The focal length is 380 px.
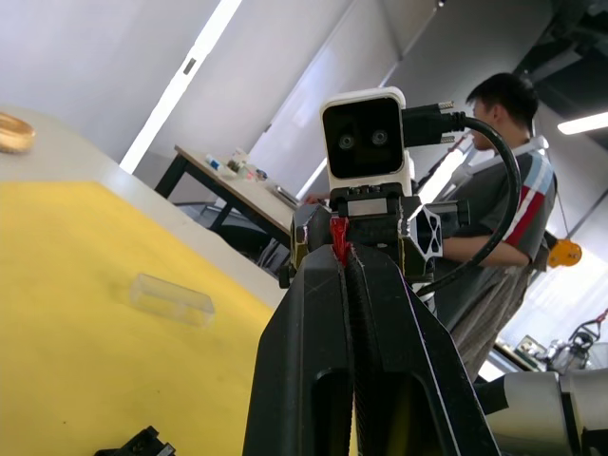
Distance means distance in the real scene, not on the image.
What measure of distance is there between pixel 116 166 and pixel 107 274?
0.450 m

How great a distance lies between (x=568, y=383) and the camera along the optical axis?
12.75 inches

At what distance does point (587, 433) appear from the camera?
0.971ft

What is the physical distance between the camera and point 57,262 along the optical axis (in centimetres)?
37.0

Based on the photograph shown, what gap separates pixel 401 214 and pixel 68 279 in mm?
330

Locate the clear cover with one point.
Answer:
(171, 297)

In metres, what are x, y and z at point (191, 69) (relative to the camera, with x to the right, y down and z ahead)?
(-0.422, -0.590, 1.439)

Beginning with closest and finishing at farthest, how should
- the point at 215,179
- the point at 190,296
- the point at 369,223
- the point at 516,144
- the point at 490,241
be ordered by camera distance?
1. the point at 369,223
2. the point at 490,241
3. the point at 190,296
4. the point at 516,144
5. the point at 215,179

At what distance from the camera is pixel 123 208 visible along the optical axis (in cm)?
59.4

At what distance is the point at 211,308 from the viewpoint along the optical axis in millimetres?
431

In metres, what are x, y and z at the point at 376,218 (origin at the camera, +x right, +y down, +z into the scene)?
(0.037, -0.002, 0.182)

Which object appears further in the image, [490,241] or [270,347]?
[490,241]

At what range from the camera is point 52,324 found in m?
0.298

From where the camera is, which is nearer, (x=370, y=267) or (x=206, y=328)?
(x=370, y=267)

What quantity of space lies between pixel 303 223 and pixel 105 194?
52.6 cm

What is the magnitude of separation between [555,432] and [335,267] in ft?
1.157

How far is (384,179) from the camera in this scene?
207 millimetres

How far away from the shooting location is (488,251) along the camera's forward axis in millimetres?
234
